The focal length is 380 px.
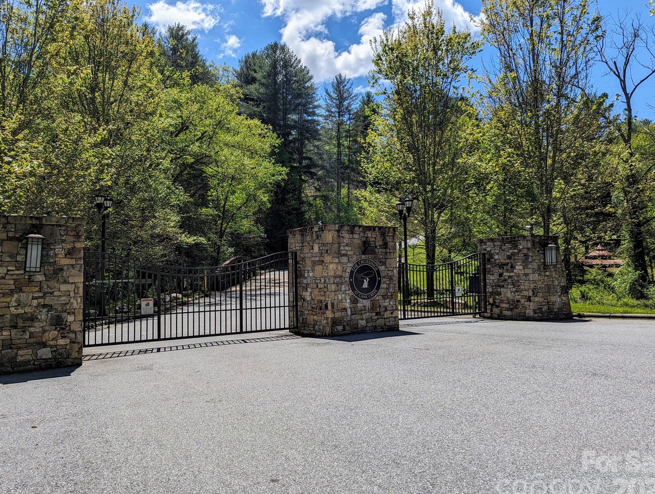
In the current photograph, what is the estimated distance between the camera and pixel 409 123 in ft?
57.3

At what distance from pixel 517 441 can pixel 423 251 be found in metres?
17.8

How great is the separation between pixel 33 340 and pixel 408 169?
15756 mm

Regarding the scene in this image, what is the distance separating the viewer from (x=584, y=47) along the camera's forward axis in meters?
13.8

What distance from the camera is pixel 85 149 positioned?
12.2m

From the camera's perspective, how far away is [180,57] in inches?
1226

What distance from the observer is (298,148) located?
39.2 metres

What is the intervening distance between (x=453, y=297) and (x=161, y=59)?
21961 millimetres

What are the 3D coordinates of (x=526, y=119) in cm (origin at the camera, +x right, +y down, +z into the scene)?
(779, -499, 1467)

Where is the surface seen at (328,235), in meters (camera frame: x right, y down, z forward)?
(0.04, -0.30, 9.35)

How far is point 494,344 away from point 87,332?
1017cm

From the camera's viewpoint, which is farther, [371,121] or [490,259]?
[371,121]

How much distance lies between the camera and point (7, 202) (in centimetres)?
870

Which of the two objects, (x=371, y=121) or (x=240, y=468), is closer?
(x=240, y=468)

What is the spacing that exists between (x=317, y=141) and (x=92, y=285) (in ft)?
114

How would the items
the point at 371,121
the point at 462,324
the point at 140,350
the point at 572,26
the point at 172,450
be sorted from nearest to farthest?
the point at 172,450, the point at 140,350, the point at 462,324, the point at 572,26, the point at 371,121

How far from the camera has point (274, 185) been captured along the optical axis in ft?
99.3

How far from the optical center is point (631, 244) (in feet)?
56.5

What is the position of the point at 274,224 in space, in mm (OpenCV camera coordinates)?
(-4790, -2118, 34680)

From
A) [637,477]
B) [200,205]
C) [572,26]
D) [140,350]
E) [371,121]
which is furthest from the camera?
[200,205]

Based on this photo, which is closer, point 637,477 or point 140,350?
point 637,477

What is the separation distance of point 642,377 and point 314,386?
4.57 meters

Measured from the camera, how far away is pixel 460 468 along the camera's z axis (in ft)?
9.96
